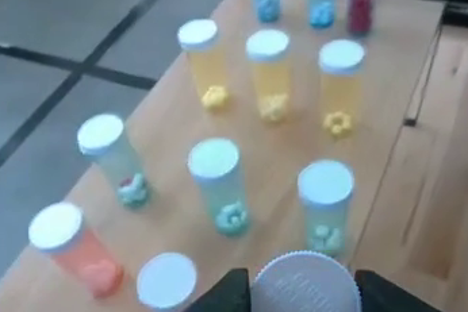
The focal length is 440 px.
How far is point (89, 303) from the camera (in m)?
0.255
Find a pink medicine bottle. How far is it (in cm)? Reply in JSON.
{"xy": [64, 238], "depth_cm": 20.9}
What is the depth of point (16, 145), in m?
1.764
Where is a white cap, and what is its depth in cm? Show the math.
Pixel: (168, 272)
Edge pixels: (137, 282), (195, 282)
Size in pixels = 195 − 137 = 58 px
Physical size ≈ 2.6 cm
Distance = focal length × physical size / size in pixels = 440 × 2.6 / 58 = 19.7 cm
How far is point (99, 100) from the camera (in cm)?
185.6
